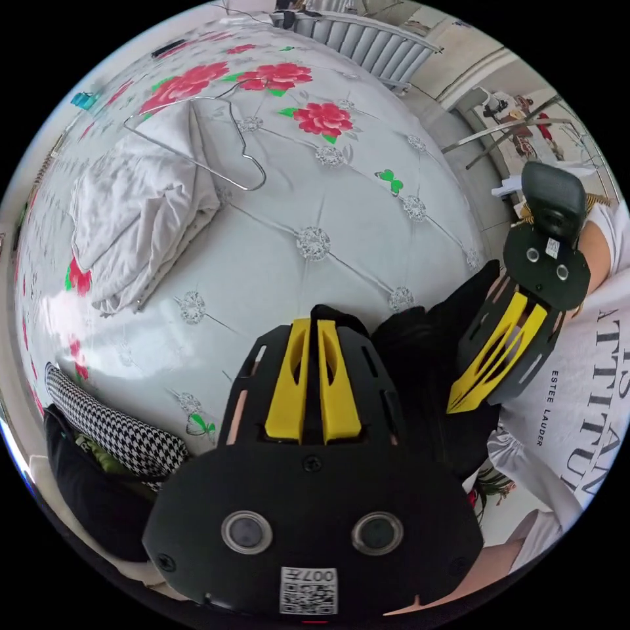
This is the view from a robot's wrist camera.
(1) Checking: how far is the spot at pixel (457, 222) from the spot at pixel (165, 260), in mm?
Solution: 315 millimetres
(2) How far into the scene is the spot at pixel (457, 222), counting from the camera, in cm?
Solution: 16.8 centimetres
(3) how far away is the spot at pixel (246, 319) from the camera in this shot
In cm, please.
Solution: 15.9 centimetres
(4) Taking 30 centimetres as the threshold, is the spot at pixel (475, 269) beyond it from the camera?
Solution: no
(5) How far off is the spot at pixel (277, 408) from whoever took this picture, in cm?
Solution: 6.7 centimetres
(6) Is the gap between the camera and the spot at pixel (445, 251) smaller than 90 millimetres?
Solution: no
